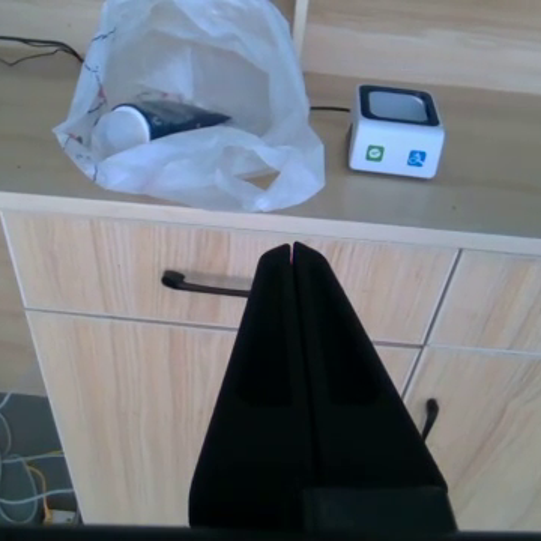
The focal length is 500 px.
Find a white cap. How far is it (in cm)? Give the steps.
Pixel: (122, 129)
Edge pixels: (93, 139), (145, 120)
Apparent size = sqrt((145 - 93)^2 + (139 - 120)^2) = 55 px
Real size ≈ 5.6 cm
Distance from the camera = focal length * real size / apparent size = 500 * 5.6 / 55 = 50.9 cm
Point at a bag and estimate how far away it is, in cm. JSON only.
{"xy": [202, 53], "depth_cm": 64.5}
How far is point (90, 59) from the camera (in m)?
0.506
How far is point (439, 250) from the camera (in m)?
0.484
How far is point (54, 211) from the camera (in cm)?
46.9
